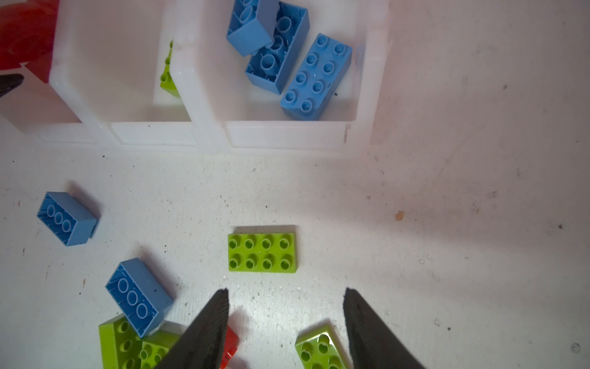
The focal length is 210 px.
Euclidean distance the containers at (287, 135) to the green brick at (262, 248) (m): 0.10
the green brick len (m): 0.06
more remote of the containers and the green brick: green brick
